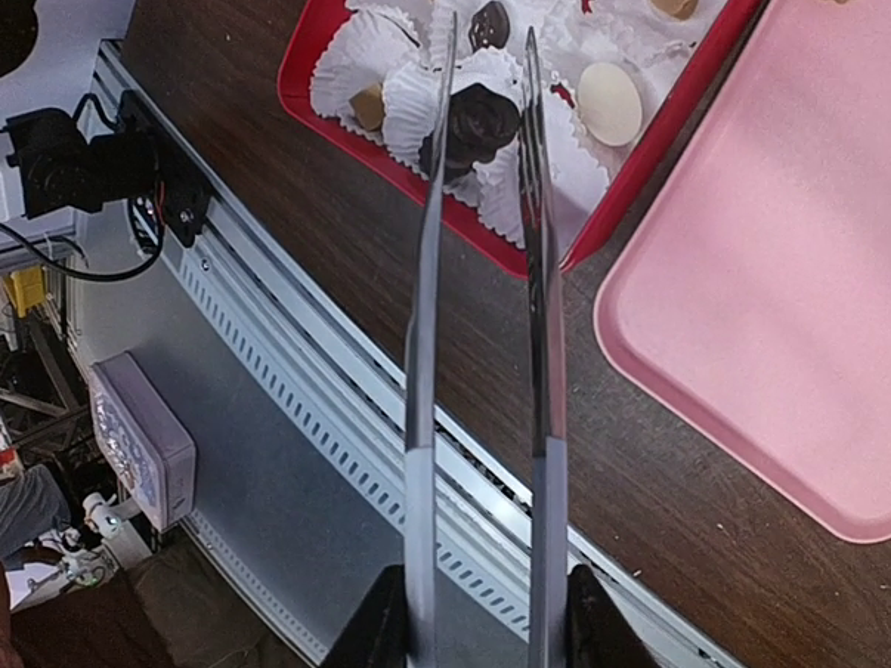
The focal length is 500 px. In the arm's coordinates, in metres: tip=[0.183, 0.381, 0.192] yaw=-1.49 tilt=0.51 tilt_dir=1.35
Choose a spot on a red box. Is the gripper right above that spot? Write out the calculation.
Red box: at (322, 15)
Where the gripper would land: (650, 341)
Offset right in the picture ≈ -0.157 m
Offset up in the picture ≈ 0.173 m
Picture right, in the arm's axes = (cos(yaw), sin(yaw)) = (cos(-1.49), sin(-1.49)) = (0.081, -0.997)
Picture up, in the arm's axes = (-sin(yaw), cos(yaw)) = (0.997, 0.081)
Move = offset right × picture right + offset up × picture up = -0.157 × (0.081, -0.997) + 0.173 × (0.997, 0.081) = (0.160, 0.171) m
Goal = tip + move = (0.183, 0.381) + (0.160, 0.171) = (0.343, 0.552) m
Length of the move = √(0.160² + 0.171²) = 0.234 m
Lined up (within 0.02 m)? 0.234 ≥ 0.02, so no
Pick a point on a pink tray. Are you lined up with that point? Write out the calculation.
Pink tray: at (773, 300)
Where the gripper would land: (650, 341)
Offset right in the picture ≈ 0.059 m
Offset up in the picture ≈ 0.026 m
Picture right, in the arm's axes = (cos(yaw), sin(yaw)) = (cos(-1.49), sin(-1.49)) = (0.081, -0.997)
Picture up, in the arm's axes = (-sin(yaw), cos(yaw)) = (0.997, 0.081)
Move = offset right × picture right + offset up × picture up = 0.059 × (0.081, -0.997) + 0.026 × (0.997, 0.081) = (0.031, -0.057) m
Goal = tip + move = (0.183, 0.381) + (0.031, -0.057) = (0.214, 0.324) m
Length of the move = √(0.031² + (-0.057)²) = 0.065 m
Lined up (within 0.02 m)? 0.065 ≥ 0.02, so no
